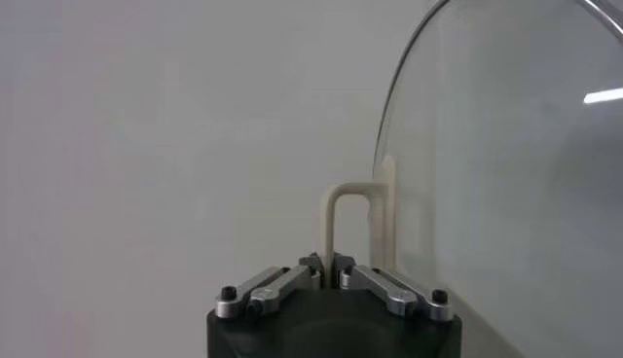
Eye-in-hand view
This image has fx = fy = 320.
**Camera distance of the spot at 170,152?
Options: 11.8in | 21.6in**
21.6in

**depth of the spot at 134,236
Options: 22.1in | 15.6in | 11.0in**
22.1in

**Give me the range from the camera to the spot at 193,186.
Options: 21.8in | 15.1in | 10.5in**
21.8in

